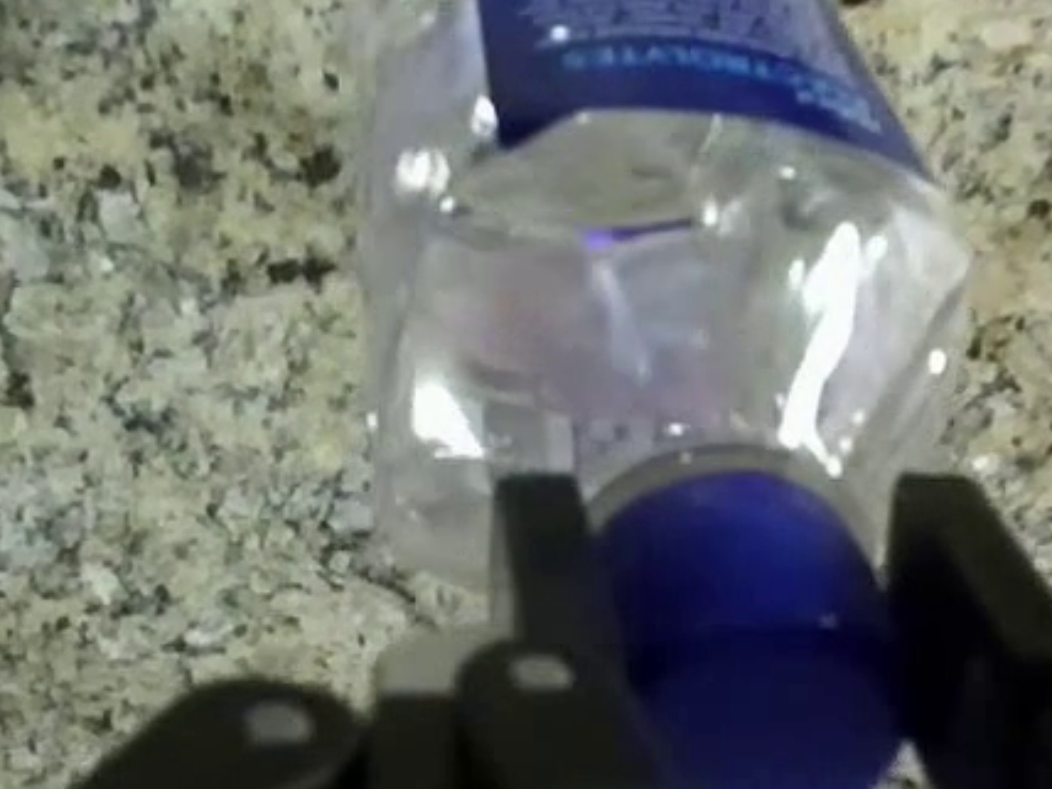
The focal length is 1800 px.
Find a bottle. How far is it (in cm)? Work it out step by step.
Pixel: (662, 247)
Endpoints: (368, 325), (965, 312)
Size in the image = √((965 − 368)² + (325 − 312)²) = 597 px
Actual size ≈ 6.6 cm
Depth = focal length × actual size / size in the image = 1800 × 6.6 / 597 = 19.9 cm
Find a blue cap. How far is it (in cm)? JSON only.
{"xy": [748, 596], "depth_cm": 15.8}
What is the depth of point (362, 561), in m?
0.466
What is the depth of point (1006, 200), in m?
0.413
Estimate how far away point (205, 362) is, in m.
0.429
